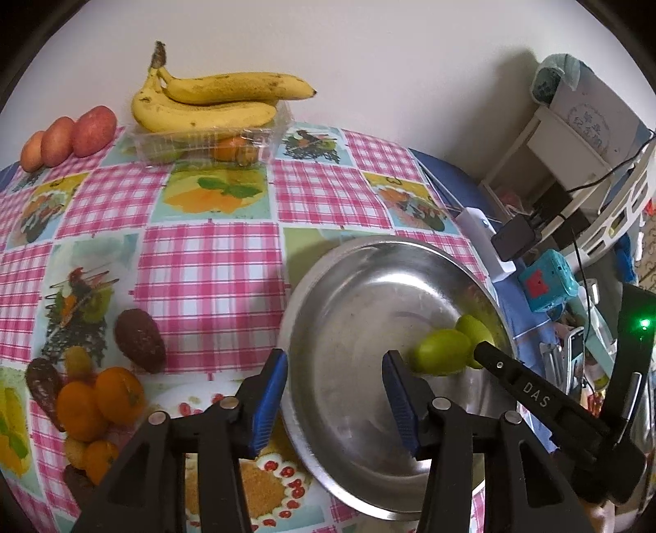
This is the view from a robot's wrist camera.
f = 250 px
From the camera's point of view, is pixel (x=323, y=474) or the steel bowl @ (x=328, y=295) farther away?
steel bowl @ (x=328, y=295)
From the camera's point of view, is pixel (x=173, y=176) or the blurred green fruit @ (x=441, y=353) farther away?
pixel (x=173, y=176)
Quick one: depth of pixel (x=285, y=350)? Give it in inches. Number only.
5.5
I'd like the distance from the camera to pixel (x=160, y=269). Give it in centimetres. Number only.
16.5
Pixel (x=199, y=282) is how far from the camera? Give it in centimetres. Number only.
17.3
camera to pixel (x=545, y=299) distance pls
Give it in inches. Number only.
11.4
